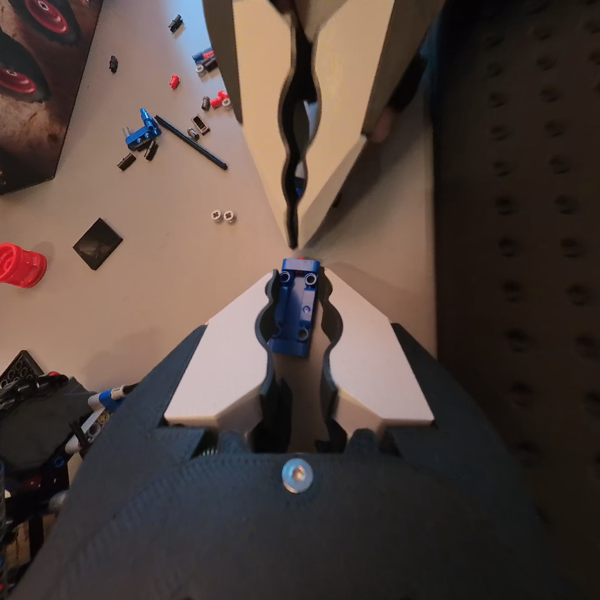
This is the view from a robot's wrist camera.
> Given 5 centimetres, is the surface at column 300, row 19 nearer the camera than that? (Y/N)
N
> In this picture, how far from the camera is the surface at column 226, row 527? Use centimetres. Roughly is fine. Write numbers in words.
four centimetres
> How do the surface at column 224, row 360 and the surface at column 446, row 155 compare, which is closer to the camera?
the surface at column 224, row 360
> camera-to-surface at column 378, row 202 minus camera-to-surface at column 515, row 458? Use centimetres. Roughly is fine. Write numbers in words.
six centimetres
> Tell me how far into the scene the surface at column 564, row 479 sits, measured from the camera. Use centimetres. Roughly is fine. Write numbers in words.
nine centimetres
> Judging from the image, how far is the surface at column 226, row 527 from the surface at column 300, row 19? Use centimetres. Roughly is fine. Write numbers in words.
seventeen centimetres
